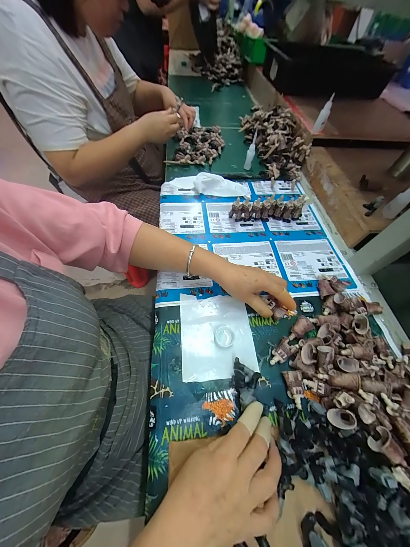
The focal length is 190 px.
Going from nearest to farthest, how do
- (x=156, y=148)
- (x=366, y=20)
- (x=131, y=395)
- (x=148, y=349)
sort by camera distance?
(x=131, y=395) < (x=148, y=349) < (x=156, y=148) < (x=366, y=20)

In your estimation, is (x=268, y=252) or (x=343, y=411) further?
(x=268, y=252)

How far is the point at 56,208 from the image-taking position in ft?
0.797

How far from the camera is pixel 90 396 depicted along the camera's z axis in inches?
8.50

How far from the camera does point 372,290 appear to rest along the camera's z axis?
1.297 ft

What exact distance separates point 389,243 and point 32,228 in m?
0.529

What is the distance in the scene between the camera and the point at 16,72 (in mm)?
426

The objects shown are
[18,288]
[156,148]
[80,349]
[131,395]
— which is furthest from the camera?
[156,148]

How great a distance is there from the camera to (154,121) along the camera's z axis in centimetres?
54.1

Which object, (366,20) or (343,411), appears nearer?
(343,411)

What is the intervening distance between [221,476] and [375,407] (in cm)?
22.6

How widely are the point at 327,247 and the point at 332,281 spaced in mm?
106

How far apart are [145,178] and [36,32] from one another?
391mm

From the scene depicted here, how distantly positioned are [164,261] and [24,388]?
8.91 inches

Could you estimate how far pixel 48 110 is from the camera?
0.465 metres

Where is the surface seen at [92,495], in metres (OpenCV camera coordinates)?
(-0.169, 0.332, 0.288)

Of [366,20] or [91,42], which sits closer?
[91,42]

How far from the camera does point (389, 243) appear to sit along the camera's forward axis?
1.105 ft

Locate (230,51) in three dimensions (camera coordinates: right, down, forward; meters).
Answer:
(0.129, -1.139, 0.991)

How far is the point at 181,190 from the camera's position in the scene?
1.740ft

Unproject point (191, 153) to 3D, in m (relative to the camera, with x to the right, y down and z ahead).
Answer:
(-0.043, -0.376, 0.606)

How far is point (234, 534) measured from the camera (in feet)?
0.607

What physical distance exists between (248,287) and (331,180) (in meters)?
0.402
